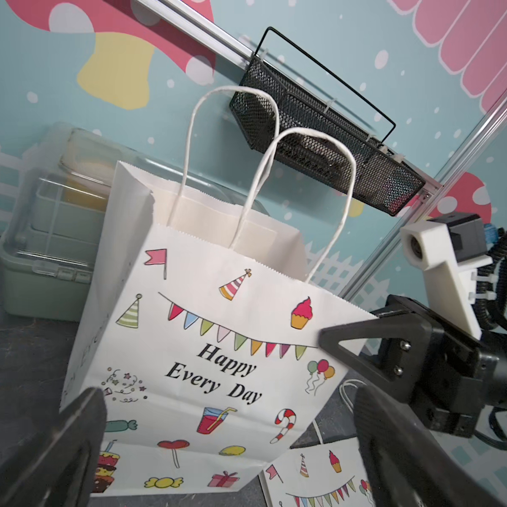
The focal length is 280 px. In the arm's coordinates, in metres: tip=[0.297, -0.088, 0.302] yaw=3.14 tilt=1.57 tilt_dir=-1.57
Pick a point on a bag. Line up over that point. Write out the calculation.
Bag: at (205, 312)
Spot straight below the gripper: below the image
Offset right in the image ≈ 0.005 m
Offset up in the image ≈ 0.094 m
Image right, in the arm's axes = (cos(yaw), sin(yaw)) = (cos(3.14), sin(3.14)) = (-1.000, 0.002)
Image up, in the arm's axes = (-sin(yaw), cos(yaw)) = (-0.002, -1.000)
Move = offset right × image right + offset up × image up = 0.005 × (-1.000, 0.002) + 0.094 × (-0.002, -1.000) = (-0.005, -0.094) m
Goal = tip + move = (0.297, -0.088) + (-0.005, -0.094) = (0.292, -0.182) m
Distance to move = √((-0.005)² + (-0.094)²) = 0.094 m
Lined up before moving (within 0.02 m)? 0.094 ≥ 0.02, so no
